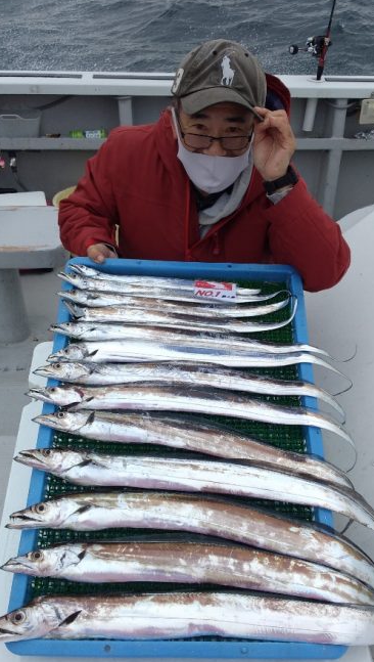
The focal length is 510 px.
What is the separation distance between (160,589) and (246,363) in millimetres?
958

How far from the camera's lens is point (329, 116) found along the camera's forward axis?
5.25 meters

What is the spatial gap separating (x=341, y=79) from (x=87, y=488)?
4.98 m

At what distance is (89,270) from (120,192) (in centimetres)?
55

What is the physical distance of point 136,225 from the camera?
2790 mm

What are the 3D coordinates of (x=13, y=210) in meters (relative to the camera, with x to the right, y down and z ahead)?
(-1.30, -0.90, 3.88)

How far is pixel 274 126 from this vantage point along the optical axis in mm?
2123

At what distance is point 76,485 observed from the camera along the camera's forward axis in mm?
1667

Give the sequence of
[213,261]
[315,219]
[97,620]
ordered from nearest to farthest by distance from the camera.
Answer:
[97,620]
[315,219]
[213,261]

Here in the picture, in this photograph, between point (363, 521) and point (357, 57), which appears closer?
point (363, 521)

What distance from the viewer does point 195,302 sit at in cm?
240

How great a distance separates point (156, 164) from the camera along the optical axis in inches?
104

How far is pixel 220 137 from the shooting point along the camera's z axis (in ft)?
7.23

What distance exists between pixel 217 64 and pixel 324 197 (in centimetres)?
367

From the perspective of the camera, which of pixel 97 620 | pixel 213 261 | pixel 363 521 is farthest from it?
pixel 213 261

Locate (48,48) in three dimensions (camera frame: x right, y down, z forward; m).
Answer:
(-3.18, -6.47, 12.07)

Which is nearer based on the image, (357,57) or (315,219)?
(315,219)

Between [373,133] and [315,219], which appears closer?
[315,219]

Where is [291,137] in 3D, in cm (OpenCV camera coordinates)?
(44, -81, 217)

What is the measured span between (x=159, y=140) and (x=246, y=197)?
0.53 metres

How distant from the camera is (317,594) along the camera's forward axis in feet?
4.69

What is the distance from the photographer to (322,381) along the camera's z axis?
248 cm

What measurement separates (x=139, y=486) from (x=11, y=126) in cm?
446
